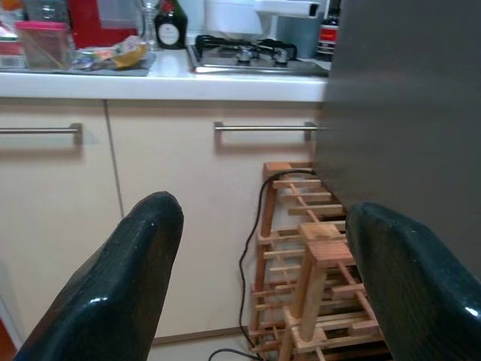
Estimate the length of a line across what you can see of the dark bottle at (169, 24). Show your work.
Real size ~ 8.5 cm
Edge pixels: (155, 24), (186, 24)
Apparent size = 186 - 155 = 31 px
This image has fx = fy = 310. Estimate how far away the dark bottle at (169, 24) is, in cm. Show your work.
Distance = focal length * real size / apparent size = 310 * 8.5 / 31 = 85.0 cm
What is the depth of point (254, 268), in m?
0.77
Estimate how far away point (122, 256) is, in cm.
6.4
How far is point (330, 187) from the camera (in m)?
0.51
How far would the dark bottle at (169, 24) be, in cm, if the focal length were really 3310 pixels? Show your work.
Distance = focal length * real size / apparent size = 3310 * 8.5 / 31 = 907.6 cm
